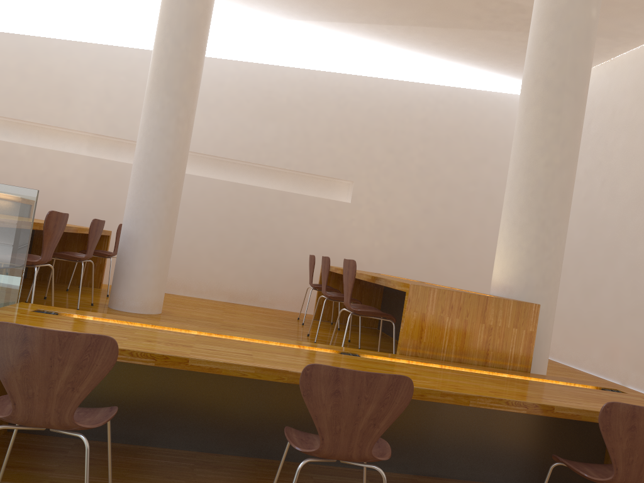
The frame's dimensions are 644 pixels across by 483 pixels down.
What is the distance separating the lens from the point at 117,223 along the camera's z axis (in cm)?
626

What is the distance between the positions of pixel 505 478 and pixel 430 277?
12.8 ft

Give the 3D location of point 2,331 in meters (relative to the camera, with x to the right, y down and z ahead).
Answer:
(-0.97, 0.27, 1.68)

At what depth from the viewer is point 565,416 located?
227 cm

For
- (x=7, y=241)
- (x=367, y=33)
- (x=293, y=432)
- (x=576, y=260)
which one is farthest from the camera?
(x=367, y=33)

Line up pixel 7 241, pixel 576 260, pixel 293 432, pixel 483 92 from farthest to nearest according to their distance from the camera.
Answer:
1. pixel 483 92
2. pixel 576 260
3. pixel 7 241
4. pixel 293 432

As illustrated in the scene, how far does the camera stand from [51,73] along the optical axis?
20.2 ft

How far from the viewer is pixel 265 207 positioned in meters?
6.51

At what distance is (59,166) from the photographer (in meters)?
6.17

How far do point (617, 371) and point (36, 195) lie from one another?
4.78 m

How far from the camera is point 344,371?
1830 millimetres

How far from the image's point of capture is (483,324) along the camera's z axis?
3040 mm

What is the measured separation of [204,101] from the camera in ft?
21.0

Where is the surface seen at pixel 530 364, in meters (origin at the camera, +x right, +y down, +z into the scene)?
(1.15, 0.68, 3.08)

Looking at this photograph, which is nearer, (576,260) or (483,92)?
(576,260)

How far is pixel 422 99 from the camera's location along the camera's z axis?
22.3 ft

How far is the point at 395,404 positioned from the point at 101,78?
5670 mm

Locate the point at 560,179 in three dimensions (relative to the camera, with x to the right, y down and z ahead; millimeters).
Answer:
(1530, -397, 3574)

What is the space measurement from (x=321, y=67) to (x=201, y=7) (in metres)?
2.37

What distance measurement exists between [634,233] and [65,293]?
5118mm

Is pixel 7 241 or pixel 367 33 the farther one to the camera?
pixel 367 33

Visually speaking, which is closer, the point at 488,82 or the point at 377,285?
the point at 377,285

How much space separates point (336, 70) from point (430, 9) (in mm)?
1649
